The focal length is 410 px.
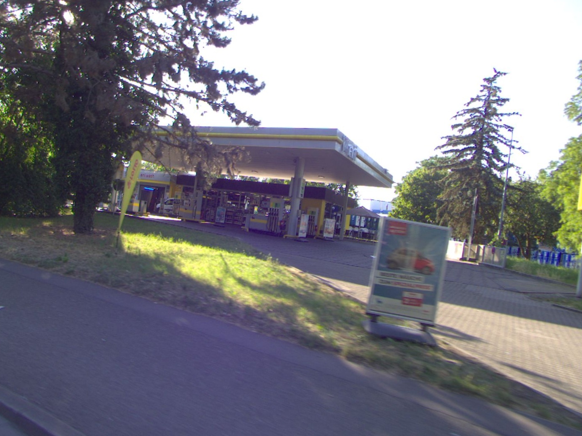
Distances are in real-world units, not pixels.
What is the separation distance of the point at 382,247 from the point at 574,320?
6807mm

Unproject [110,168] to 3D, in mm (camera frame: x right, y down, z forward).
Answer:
(-5776, -1518, 12855)

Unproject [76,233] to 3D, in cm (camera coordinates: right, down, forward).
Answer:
(-673, 48, 1246)

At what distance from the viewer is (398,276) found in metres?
5.62

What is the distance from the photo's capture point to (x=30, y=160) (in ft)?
61.2

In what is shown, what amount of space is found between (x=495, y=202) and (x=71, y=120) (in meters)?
26.5

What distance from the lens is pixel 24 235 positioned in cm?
1036

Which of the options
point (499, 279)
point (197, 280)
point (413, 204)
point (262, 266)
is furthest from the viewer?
point (413, 204)

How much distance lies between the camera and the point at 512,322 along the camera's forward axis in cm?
868

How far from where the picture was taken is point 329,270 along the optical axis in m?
12.8

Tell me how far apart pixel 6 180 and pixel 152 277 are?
1128cm

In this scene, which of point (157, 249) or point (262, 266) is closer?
point (262, 266)

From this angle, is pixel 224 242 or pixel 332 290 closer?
pixel 332 290

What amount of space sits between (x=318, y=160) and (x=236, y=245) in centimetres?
1079

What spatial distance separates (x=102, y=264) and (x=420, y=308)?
578 centimetres

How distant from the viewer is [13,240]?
31.1 feet

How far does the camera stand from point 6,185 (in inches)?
583

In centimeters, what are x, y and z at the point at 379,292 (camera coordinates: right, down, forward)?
(117, 96, 563)

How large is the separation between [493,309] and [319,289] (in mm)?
4214

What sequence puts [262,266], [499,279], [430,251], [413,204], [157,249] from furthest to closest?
1. [413,204]
2. [499,279]
3. [157,249]
4. [262,266]
5. [430,251]

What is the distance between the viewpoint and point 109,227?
16371 mm

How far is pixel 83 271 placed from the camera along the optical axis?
7.13m

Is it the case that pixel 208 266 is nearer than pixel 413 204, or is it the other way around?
pixel 208 266
